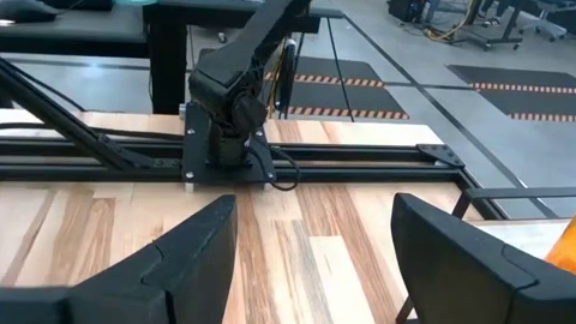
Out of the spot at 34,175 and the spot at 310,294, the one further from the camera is the spot at 34,175.
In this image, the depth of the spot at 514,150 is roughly 2.5 metres.
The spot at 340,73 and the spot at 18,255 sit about 2.7 metres from each other.
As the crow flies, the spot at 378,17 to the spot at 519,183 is 3.0 metres.
